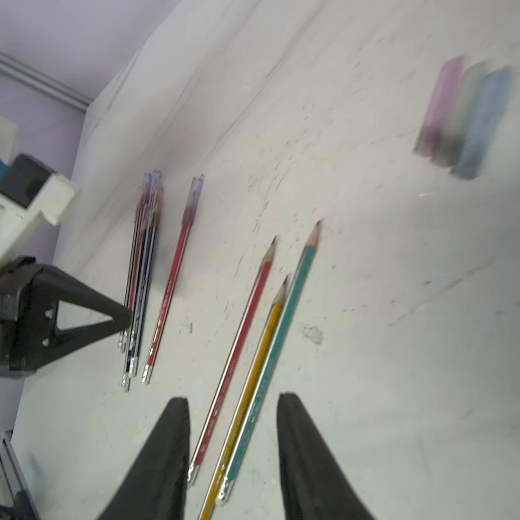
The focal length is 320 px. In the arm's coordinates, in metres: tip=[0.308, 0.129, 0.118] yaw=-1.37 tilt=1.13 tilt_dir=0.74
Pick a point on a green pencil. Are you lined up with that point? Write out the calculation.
Green pencil: at (307, 258)
Spot straight below the gripper: (386, 403)
Error right in the picture ≈ -0.032 m
Error up in the picture ≈ 0.077 m
Picture right, in the arm's axes = (cos(yaw), sin(yaw)) = (cos(-1.37), sin(-1.37)) = (0.199, -0.980)
Picture up, in the arm's axes = (-sin(yaw), cos(yaw)) = (0.980, 0.199)
Move = error right * picture right + error up * picture up = -0.032 * (0.199, -0.980) + 0.077 * (0.980, 0.199) = (0.069, 0.047) m
Target = tip + move = (0.308, 0.129) + (0.069, 0.047) = (0.377, 0.176) m
Length of the move = sqrt(0.069^2 + 0.047^2) = 0.083 m
Lined up (within 0.02 m)? 0.083 >= 0.02, so no
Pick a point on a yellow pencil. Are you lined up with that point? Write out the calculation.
Yellow pencil: at (281, 294)
Spot straight below the gripper: (386, 403)
Error right in the picture ≈ -0.056 m
Error up in the picture ≈ 0.059 m
Picture right, in the arm's axes = (cos(yaw), sin(yaw)) = (cos(-1.37), sin(-1.37)) = (0.199, -0.980)
Picture up, in the arm's axes = (-sin(yaw), cos(yaw)) = (0.980, 0.199)
Move = error right * picture right + error up * picture up = -0.056 * (0.199, -0.980) + 0.059 * (0.980, 0.199) = (0.047, 0.067) m
Target = tip + move = (0.308, 0.129) + (0.047, 0.067) = (0.355, 0.196) m
Length of the move = sqrt(0.047^2 + 0.067^2) = 0.082 m
Lined up (within 0.02 m)? 0.082 >= 0.02, so no
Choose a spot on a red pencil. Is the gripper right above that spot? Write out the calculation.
Red pencil: at (198, 181)
Spot straight below the gripper: (386, 403)
Error right in the picture ≈ -0.154 m
Error up in the picture ≈ 0.186 m
Picture right, in the arm's axes = (cos(yaw), sin(yaw)) = (cos(-1.37), sin(-1.37)) = (0.199, -0.980)
Picture up, in the arm's axes = (-sin(yaw), cos(yaw)) = (0.980, 0.199)
Move = error right * picture right + error up * picture up = -0.154 * (0.199, -0.980) + 0.186 * (0.980, 0.199) = (0.152, 0.188) m
Target = tip + move = (0.308, 0.129) + (0.152, 0.188) = (0.460, 0.317) m
Length of the move = sqrt(0.152^2 + 0.188^2) = 0.242 m
Lined up (within 0.02 m)? 0.242 >= 0.02, so no
